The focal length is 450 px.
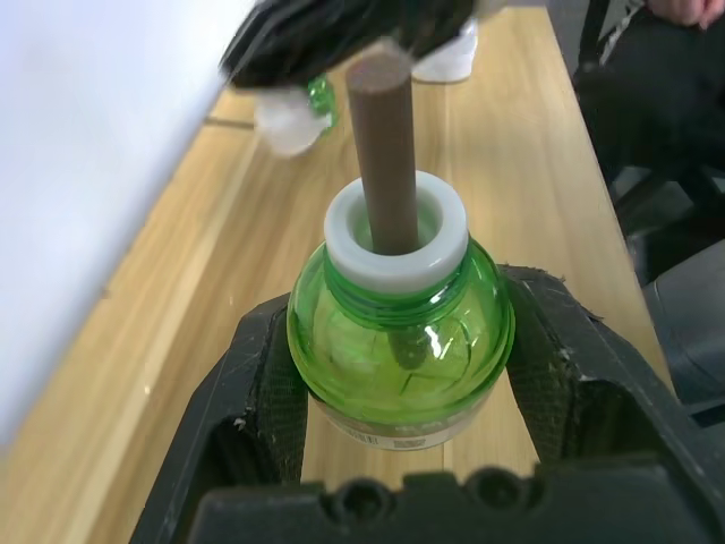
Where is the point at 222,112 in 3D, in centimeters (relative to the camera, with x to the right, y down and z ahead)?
(-12.1, -13.9, 38.7)

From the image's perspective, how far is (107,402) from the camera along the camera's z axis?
22.5 cm

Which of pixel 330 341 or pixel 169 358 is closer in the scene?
pixel 330 341

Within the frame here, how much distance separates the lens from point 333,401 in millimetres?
79

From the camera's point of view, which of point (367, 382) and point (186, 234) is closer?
point (367, 382)

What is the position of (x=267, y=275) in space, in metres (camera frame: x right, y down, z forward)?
(-0.057, 0.002, 0.275)

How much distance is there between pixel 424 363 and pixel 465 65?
38.7 centimetres

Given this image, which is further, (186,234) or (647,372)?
(186,234)

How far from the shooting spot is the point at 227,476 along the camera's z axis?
2.54 inches

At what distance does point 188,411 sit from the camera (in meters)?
0.07

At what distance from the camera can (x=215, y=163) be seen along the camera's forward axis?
34.5 cm

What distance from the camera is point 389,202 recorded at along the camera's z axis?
0.07 m

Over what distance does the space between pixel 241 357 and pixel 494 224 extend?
0.25 metres

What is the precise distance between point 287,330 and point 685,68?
96.7 cm

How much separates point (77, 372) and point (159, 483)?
21.6 cm

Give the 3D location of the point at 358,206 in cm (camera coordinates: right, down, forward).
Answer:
(0.0, -1.1, 7.6)

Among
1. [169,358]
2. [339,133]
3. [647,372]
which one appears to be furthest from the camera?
[339,133]

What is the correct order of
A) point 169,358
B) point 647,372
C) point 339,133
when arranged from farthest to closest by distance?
point 339,133 > point 169,358 > point 647,372

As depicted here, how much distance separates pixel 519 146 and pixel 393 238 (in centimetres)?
31.5

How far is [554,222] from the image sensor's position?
0.30 meters

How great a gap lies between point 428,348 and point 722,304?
31.9 cm

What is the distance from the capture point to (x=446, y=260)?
68 millimetres

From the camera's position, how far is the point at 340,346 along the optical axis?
7.8 centimetres
